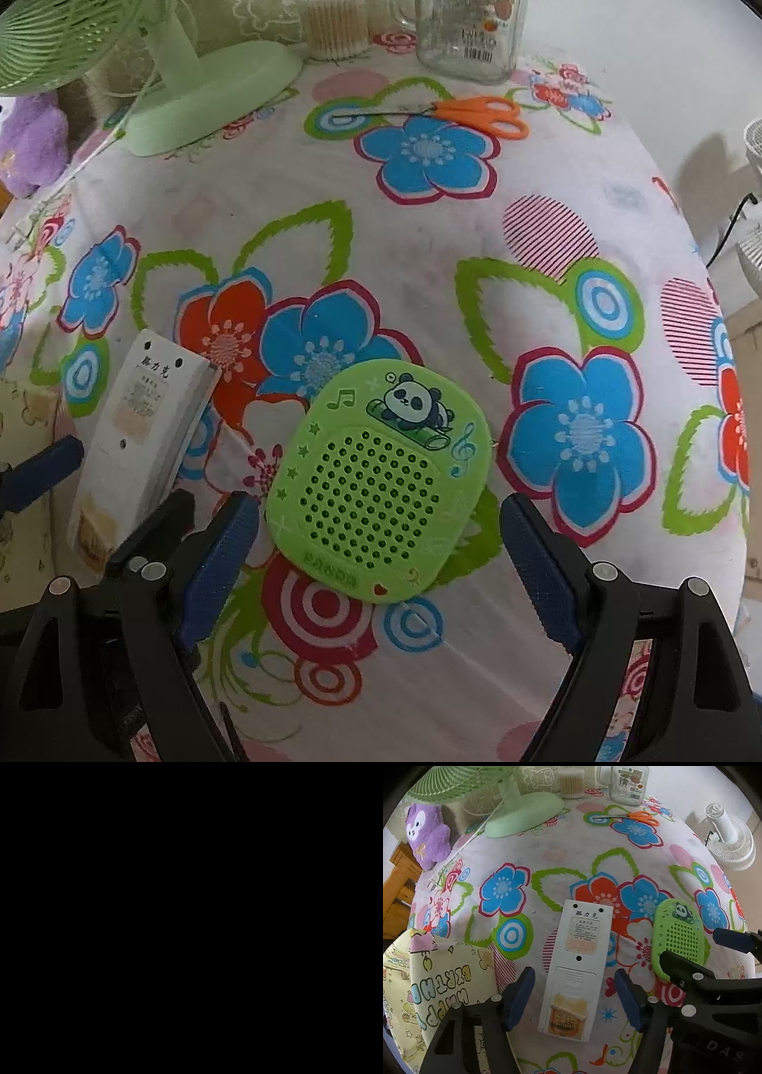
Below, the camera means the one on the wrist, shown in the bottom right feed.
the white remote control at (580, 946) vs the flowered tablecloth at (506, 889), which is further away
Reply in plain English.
Checking the white remote control at (580, 946) against the flowered tablecloth at (506, 889), the farther from the camera turns out to be the flowered tablecloth.
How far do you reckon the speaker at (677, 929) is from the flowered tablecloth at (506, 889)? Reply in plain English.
Straight-line distance, the speaker at (677, 929) to the flowered tablecloth at (506, 889): 0.201 m.
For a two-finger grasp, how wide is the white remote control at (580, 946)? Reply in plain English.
Side to side, the width of the white remote control at (580, 946) is about 0.043 m.
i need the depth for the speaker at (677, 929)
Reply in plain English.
The estimated depth of the speaker at (677, 929) from the camera is 0.125 m.
